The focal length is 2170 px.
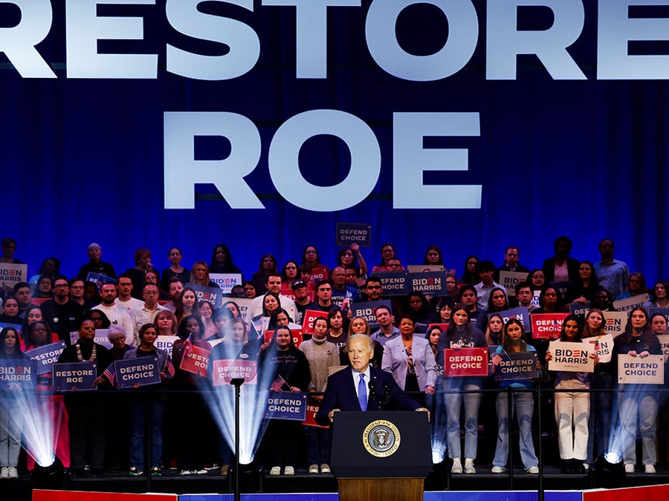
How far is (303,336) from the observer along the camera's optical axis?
64.3 feet

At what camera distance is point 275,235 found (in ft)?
86.2

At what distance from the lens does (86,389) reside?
17.6 meters

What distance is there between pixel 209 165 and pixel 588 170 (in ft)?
15.1

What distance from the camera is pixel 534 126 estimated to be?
26340 mm

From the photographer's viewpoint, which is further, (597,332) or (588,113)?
(588,113)

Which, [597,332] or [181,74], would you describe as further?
[181,74]

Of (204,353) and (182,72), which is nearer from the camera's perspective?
(204,353)

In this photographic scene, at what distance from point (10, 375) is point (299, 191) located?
890cm

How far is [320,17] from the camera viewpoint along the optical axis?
1003 inches

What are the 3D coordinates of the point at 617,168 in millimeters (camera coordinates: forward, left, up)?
(26173, -3416, 997)

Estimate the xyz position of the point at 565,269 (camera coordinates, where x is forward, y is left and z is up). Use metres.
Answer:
(22.57, -2.40, -0.20)

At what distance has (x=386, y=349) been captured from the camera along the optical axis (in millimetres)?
18174

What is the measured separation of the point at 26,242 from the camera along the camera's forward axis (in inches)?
1021

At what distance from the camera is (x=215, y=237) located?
1037 inches

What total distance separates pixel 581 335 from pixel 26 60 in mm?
9768

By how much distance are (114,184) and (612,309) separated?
7.99 m

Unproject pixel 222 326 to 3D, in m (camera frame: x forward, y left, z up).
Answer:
(18.26, 0.94, -0.65)

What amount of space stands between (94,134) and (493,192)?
491 centimetres

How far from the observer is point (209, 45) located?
2656 centimetres

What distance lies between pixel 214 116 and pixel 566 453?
938 centimetres
